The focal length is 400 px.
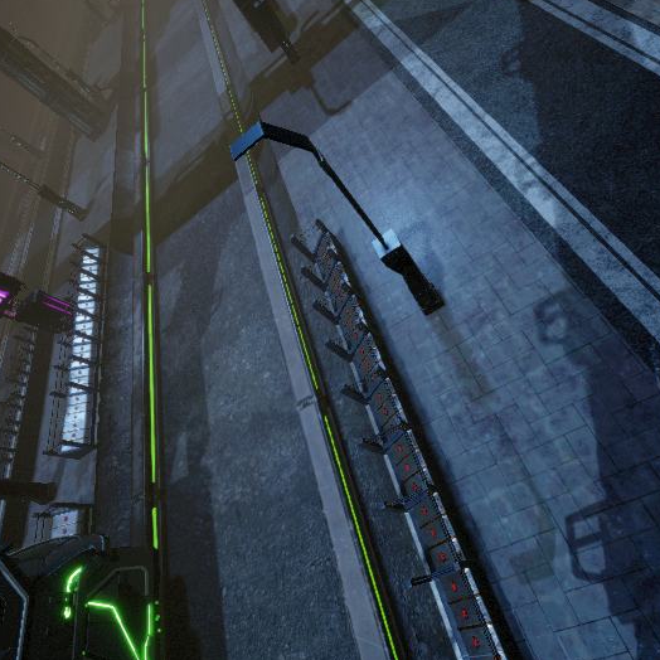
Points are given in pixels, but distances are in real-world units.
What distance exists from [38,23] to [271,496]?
73.2 metres

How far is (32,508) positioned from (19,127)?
43.5 meters

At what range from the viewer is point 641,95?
8740 millimetres

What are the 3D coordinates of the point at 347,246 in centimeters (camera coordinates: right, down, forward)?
(49, -241, 1163)

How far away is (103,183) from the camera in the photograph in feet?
80.3

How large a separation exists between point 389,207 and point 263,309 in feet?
18.3

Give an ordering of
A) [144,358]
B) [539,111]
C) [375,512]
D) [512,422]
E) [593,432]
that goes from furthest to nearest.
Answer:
[144,358]
[539,111]
[375,512]
[512,422]
[593,432]

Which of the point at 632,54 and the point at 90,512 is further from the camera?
the point at 90,512

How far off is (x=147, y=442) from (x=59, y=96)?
25275 mm

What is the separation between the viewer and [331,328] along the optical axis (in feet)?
37.8

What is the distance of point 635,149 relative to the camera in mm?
8353

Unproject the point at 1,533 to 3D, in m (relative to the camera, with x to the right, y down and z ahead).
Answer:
(-11.44, 7.10, 14.02)

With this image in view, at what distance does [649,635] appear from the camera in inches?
219

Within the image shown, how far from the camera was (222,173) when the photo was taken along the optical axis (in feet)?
64.0

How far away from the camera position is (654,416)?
649cm

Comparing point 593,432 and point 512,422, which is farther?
point 512,422

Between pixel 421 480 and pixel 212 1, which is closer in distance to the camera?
pixel 421 480

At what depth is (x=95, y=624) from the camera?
8.92 m

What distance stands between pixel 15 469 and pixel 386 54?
20.6m

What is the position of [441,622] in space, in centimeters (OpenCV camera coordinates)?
(201, 529, 722)

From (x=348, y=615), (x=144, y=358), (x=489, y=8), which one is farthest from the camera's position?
(x=144, y=358)

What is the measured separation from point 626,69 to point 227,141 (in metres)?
16.8

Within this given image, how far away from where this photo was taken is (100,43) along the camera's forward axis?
4116 centimetres
